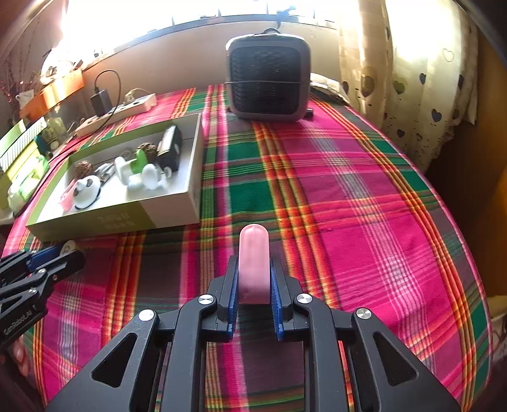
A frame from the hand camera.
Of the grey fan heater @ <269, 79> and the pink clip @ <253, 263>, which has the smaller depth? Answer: The pink clip.
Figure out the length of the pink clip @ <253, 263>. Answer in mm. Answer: 48 mm.
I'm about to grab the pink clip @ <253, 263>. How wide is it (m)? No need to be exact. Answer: 0.02 m.
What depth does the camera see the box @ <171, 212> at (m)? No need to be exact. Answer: 0.14 m.
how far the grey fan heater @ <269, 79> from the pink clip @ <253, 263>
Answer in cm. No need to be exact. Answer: 23 cm.
